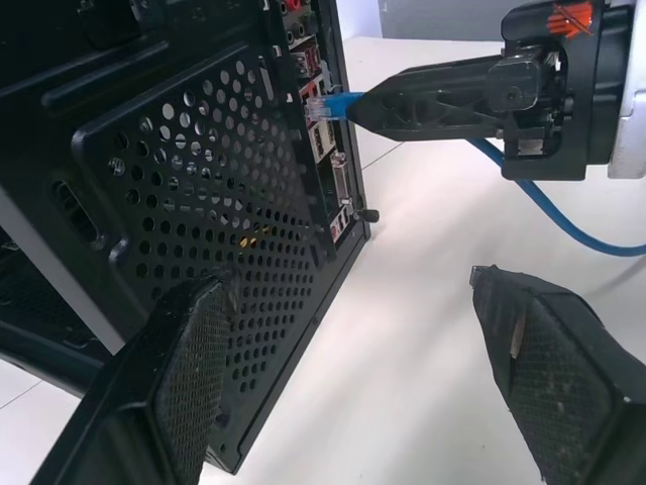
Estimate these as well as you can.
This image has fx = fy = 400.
Which is more close to camera, the surface at (242, 250) or the perforated vent grille located at (201, 201)?
=> the perforated vent grille located at (201, 201)
What's the length of the vector from the surface at (30, 125) to the perforated vent grille located at (201, 201)? No need to be exact.
=> roughly 0.06m
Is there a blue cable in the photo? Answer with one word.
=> Yes
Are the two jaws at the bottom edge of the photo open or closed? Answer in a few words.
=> They are open.
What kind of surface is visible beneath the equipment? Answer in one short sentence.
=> The equipment is above a smooth white surface.
If you measured from the camera, would the surface at (288, 77) or the surface at (30, 125) be closer?
=> the surface at (30, 125)
What's the distance to the surface at (191, 418) from the camera position? No need to be exact.
=> roughly 0.07m
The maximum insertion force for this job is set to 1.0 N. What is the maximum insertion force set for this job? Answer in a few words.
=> 1.0 N
